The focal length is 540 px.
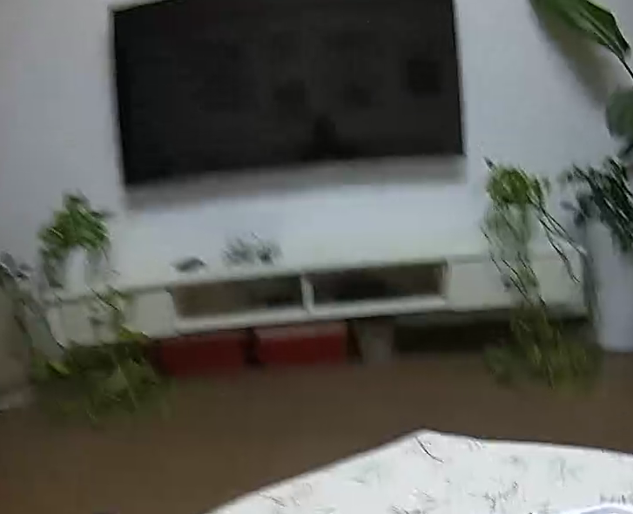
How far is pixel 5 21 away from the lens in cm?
190.6

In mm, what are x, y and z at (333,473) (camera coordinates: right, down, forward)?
(16, 214, 506)

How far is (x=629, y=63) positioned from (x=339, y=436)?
78.64 inches

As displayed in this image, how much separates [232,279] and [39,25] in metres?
1.40

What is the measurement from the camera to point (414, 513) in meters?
0.43

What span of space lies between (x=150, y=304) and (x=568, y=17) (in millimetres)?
1927

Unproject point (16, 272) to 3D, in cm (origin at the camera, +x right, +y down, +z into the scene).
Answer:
(-122.6, 0.7, 196.9)

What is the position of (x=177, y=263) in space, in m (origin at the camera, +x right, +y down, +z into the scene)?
(-0.541, 0.013, 2.059)

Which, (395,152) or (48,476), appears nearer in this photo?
(48,476)

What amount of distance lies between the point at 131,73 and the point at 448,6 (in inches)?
49.35

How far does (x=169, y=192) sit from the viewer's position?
2061 mm

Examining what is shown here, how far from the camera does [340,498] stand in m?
0.46

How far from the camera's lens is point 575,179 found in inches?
75.44

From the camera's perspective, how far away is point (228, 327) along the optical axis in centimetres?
191.8

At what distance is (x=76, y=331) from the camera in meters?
1.84

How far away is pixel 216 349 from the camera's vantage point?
1985mm

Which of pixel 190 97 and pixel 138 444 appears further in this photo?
pixel 190 97

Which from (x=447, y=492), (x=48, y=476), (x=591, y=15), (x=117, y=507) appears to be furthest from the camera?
(x=591, y=15)

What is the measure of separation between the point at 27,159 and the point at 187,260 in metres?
0.82

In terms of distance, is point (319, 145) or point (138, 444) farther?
point (319, 145)

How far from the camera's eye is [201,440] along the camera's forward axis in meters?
1.52

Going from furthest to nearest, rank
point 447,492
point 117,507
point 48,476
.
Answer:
point 48,476 → point 117,507 → point 447,492

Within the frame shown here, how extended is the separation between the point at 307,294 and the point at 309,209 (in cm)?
36.8
